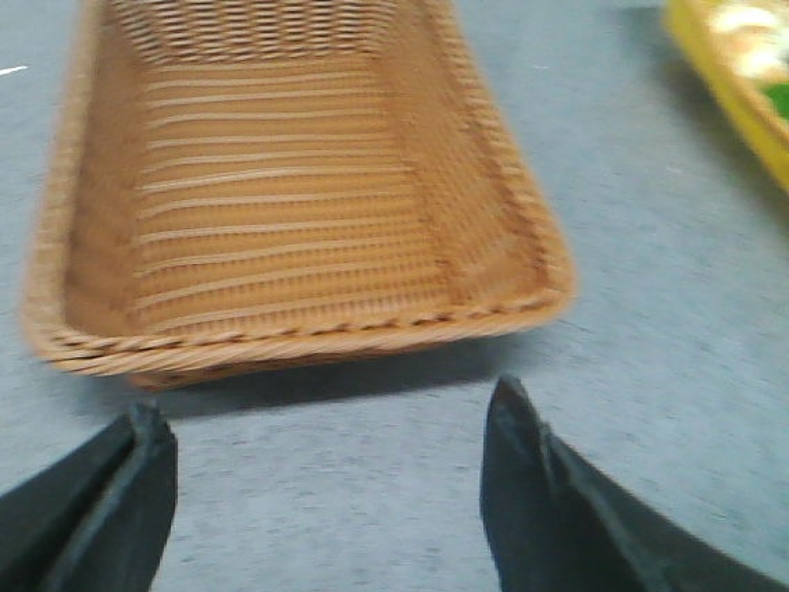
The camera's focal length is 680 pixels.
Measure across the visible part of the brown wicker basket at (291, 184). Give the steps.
Actual size ~ 24.0 cm
Opposite edges: (46, 193), (536, 193)
Apparent size = 536 - 46 = 490 px
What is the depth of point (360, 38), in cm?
51.7
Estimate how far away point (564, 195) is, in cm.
44.8
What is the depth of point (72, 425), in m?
0.320
